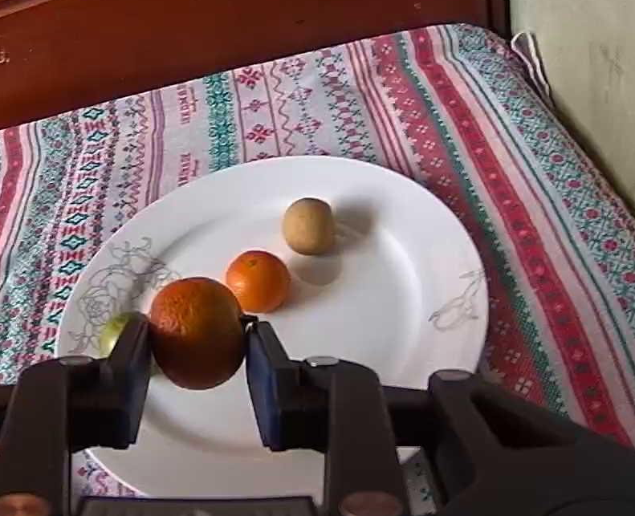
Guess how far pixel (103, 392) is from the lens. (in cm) 9.4 centimeters, roughly.
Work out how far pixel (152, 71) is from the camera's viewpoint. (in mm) Depth: 418 millimeters.
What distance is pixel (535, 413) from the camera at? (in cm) Its depth is about 8.2 centimeters.
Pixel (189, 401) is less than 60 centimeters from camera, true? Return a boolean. True
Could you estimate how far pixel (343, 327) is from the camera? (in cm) Roughly 27.3 centimeters.
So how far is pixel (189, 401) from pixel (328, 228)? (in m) roughly 0.105 meters
